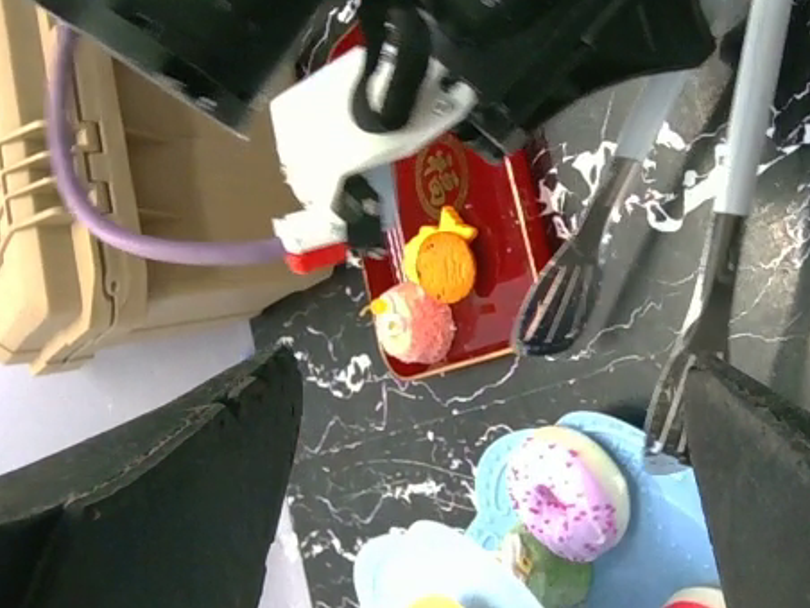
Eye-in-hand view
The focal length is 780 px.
**Laying a cloth over one half of the frame, left or right, which half leaves the pink donut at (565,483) uncovered?**
left

**Which way should the pink donut slide to reach the farther side edge of the photo, left or right?**
left

